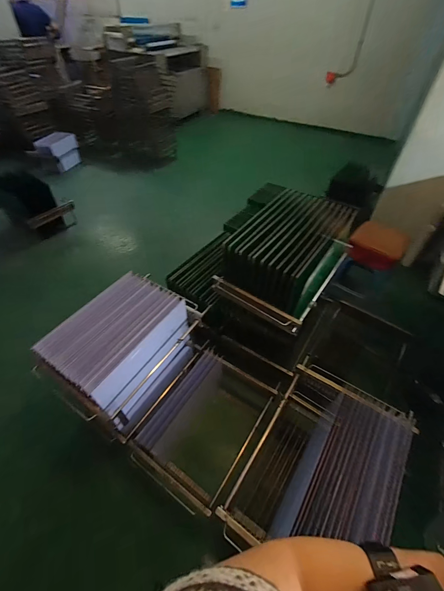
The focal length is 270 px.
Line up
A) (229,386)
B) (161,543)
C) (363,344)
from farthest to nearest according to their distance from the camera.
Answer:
(363,344) > (229,386) > (161,543)

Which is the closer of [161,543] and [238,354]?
[161,543]

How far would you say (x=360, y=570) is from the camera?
0.318 meters

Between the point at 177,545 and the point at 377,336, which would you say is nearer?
the point at 177,545

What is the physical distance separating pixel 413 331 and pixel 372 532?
1216mm

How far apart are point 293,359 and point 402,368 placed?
688 millimetres

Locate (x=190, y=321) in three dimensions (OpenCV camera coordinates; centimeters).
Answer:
(-13.9, 11.5, 120.7)

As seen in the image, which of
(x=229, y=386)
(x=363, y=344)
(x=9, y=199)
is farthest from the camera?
(x=9, y=199)

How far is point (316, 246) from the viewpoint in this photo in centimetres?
99.6

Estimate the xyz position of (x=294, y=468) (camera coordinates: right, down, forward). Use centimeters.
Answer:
(27.8, 66.5, 104.6)

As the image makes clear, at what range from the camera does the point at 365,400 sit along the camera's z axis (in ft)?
3.017

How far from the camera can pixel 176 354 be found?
49.59 inches

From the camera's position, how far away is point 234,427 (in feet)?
4.512

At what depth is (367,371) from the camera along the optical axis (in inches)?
63.69

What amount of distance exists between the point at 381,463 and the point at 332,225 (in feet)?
2.678

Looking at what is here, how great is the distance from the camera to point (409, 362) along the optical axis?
1.420m

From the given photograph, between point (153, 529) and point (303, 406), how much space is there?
72.3cm

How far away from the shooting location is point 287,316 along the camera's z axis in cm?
101.9

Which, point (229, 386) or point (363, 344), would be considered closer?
point (229, 386)

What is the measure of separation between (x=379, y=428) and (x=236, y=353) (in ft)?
2.551

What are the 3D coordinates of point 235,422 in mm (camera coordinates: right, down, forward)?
(68, 647, 1379)

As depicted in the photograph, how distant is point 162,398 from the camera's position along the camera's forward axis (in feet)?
4.064

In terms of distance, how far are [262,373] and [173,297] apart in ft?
2.126
